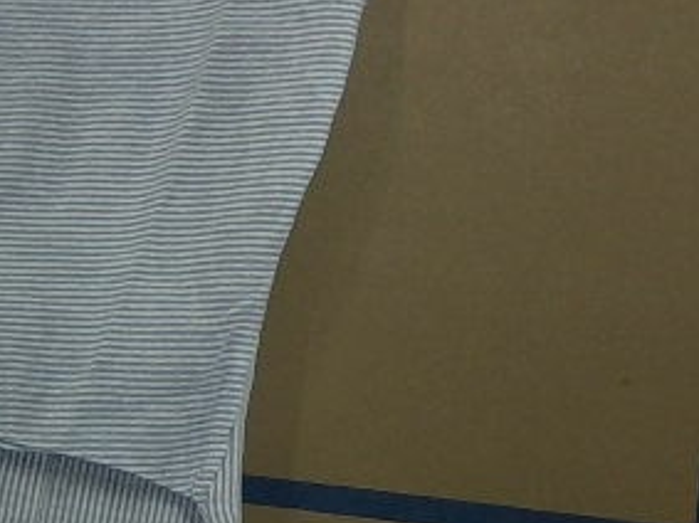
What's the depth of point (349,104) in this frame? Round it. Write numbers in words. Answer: Forty-one centimetres.
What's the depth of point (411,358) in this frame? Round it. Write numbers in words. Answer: Forty centimetres.
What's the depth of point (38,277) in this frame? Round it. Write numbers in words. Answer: Thirty-eight centimetres.
